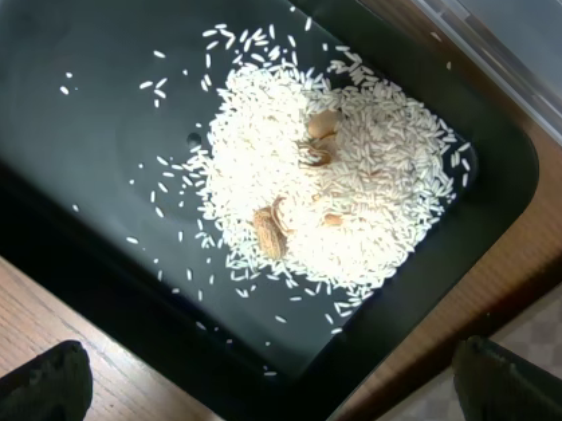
The spot at (176, 313) is more remote from the camera than the spot at (353, 378) by 3.5 centimetres.
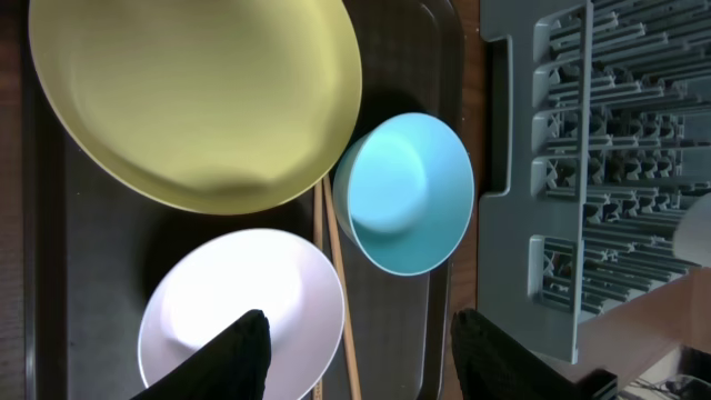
The spot at (608, 76) is more remote from the camera than the spot at (161, 165) by 23.6 centimetres.
